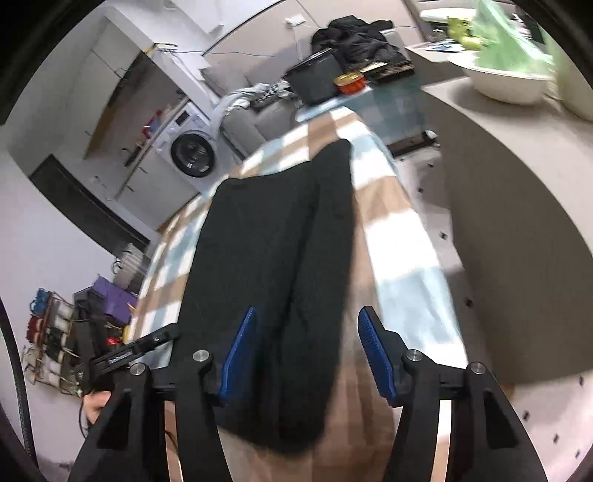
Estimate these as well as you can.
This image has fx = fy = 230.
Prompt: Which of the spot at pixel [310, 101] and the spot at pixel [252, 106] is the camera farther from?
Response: The spot at pixel [252, 106].

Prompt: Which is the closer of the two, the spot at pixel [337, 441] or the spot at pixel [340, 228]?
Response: The spot at pixel [337, 441].

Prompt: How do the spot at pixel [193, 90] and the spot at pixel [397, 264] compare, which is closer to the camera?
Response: The spot at pixel [397, 264].

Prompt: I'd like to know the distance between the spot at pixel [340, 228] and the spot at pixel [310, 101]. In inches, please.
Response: 41.2 inches.

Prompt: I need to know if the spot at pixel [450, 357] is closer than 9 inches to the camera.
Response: Yes.

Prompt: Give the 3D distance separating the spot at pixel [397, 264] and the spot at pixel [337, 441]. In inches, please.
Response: 5.8 inches.

